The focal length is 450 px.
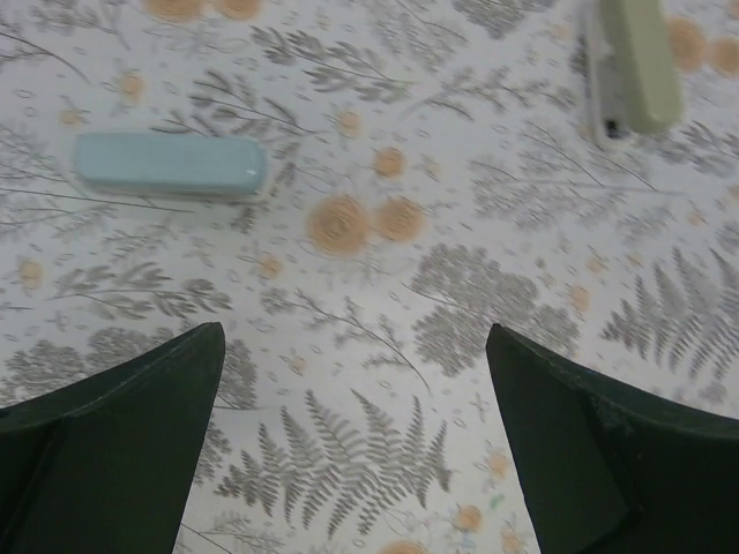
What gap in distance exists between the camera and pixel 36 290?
10.87 inches

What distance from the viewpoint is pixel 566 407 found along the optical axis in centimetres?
9.6

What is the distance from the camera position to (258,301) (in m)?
0.293

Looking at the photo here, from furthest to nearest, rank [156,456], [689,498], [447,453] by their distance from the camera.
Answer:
[447,453]
[156,456]
[689,498]

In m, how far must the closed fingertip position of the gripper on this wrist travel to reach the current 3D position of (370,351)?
0.156

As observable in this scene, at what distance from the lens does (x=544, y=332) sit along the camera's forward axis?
0.318m

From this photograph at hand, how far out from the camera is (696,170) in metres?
0.333

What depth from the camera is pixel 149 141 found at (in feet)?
0.804

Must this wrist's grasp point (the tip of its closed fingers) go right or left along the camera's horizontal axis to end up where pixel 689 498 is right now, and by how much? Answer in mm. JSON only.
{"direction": "right", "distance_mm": 46}

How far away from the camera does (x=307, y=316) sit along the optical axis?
297 millimetres

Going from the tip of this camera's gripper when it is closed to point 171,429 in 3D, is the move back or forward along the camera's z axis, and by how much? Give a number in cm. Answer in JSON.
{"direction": "back", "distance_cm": 4.0}

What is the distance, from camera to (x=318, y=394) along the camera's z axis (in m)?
0.298

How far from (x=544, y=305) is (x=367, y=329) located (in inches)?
4.98

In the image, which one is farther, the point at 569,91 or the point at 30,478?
the point at 569,91

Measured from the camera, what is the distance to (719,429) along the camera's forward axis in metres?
0.067

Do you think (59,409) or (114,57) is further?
(114,57)

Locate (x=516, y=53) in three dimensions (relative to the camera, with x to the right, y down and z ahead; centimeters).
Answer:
(10.9, -15.9, 31.4)

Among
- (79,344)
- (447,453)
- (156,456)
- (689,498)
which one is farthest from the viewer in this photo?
(447,453)

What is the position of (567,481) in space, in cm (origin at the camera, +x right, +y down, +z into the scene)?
(4.4, 4.3, 9.5)

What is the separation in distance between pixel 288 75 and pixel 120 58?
0.342 ft

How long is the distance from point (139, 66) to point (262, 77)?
0.077 m

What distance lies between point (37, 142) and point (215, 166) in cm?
12.7

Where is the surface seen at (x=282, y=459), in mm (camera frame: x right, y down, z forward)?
(-51, 117, 296)

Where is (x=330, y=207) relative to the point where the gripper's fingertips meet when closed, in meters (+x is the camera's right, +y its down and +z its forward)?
(-0.018, -0.067, 0.149)

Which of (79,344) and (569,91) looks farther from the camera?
(569,91)

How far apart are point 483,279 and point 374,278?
0.076m

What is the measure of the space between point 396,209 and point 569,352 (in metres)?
0.160
